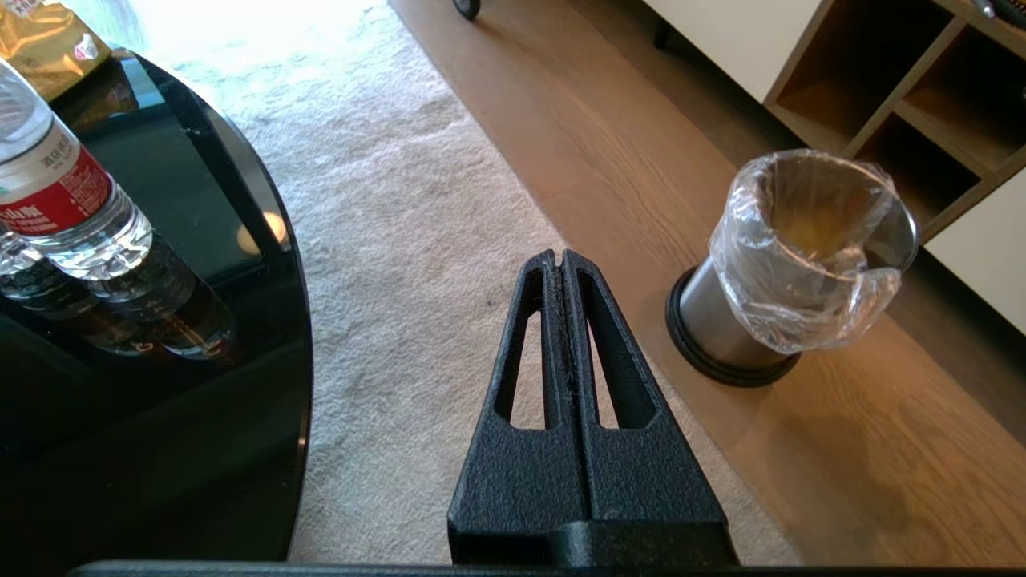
The horizontal direction the bottle at <69, 209> must move in the image to reach the trash bin at <789, 291> is right.
Along the camera's depth axis, the trash bin at <789, 291> relative to the bottle at <69, 209> is farther.
